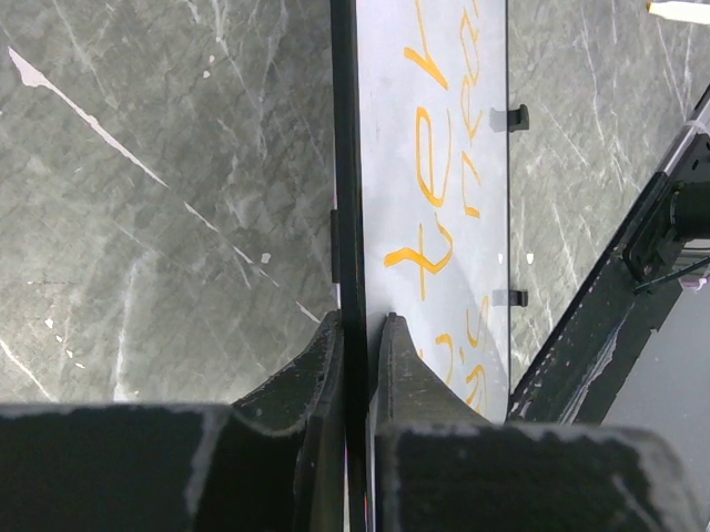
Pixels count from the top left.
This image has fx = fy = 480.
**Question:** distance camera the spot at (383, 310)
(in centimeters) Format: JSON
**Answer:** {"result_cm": 13.6}

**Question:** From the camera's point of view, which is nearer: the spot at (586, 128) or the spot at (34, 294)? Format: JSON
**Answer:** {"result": "spot at (34, 294)"}

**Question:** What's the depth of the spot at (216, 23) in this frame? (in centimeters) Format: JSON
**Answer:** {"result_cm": 30.7}

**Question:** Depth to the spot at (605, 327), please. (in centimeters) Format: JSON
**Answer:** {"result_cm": 47.9}

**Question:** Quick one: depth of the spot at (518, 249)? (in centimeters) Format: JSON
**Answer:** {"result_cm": 42.6}

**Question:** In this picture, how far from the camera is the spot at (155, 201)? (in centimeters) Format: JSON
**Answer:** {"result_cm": 29.9}

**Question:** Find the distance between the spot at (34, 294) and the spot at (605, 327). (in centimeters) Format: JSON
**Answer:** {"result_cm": 48.5}

